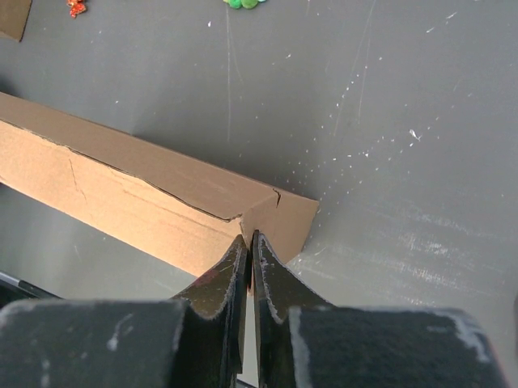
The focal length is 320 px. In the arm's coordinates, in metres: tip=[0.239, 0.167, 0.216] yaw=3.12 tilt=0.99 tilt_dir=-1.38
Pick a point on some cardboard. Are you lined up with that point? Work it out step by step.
Cardboard: pixel (179, 208)
Going straight down, the gripper lands at: (296, 233)
Offset right in the picture ≈ -0.046 m
Offset up in the picture ≈ 0.016 m
Picture right, in the arm's axes = (cos(yaw), sin(yaw)) = (cos(3.12), sin(3.12)) = (-1.000, 0.022)
Picture up, in the arm's axes = (-sin(yaw), cos(yaw)) = (-0.022, -1.000)
Move = offset right × picture right + offset up × picture up = -0.046 × (-1.000, 0.022) + 0.016 × (-0.022, -1.000) = (0.046, -0.017) m
New position = tip + move = (0.239, 0.167) + (0.046, -0.017) = (0.285, 0.150) m
Length of the move = √(0.046² + (-0.017)²) = 0.049 m
Lined up (within 0.02 m)? 0.049 ≥ 0.02, so no
